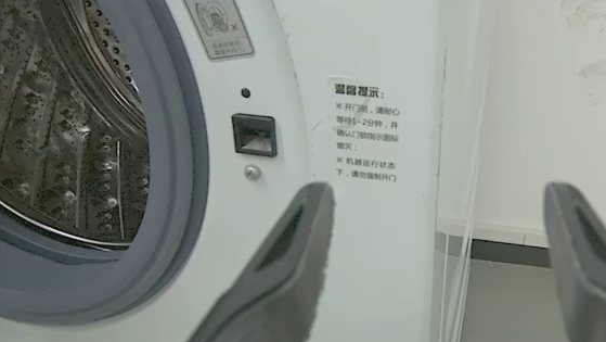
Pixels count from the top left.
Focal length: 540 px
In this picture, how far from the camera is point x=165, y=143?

31.2 cm

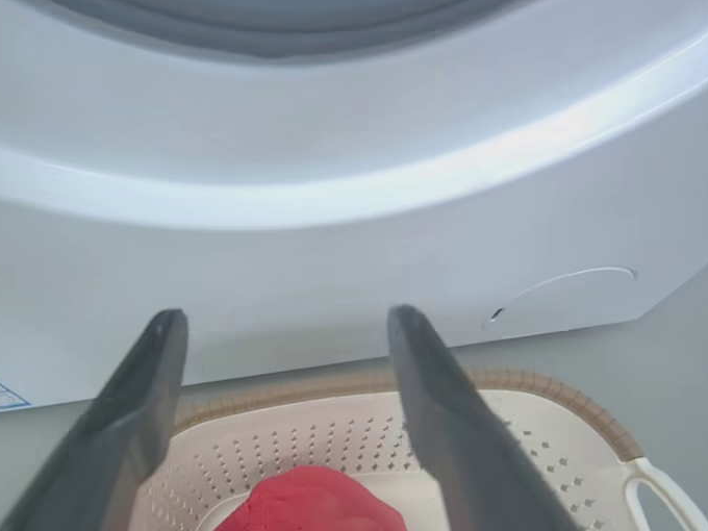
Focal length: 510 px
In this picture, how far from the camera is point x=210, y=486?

35.0 cm

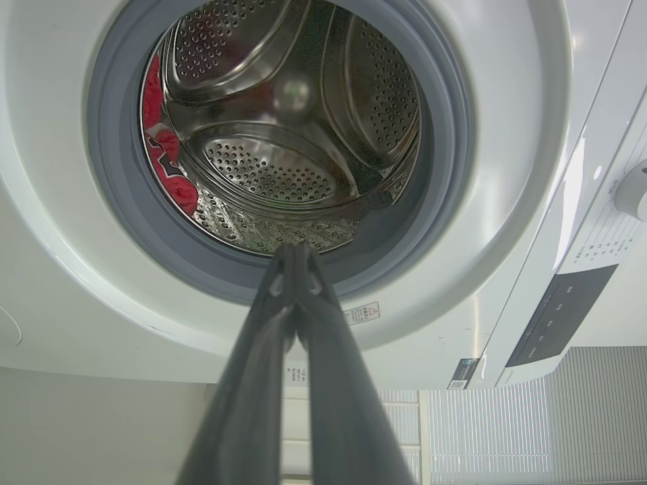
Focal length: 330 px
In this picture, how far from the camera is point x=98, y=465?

74.7 cm

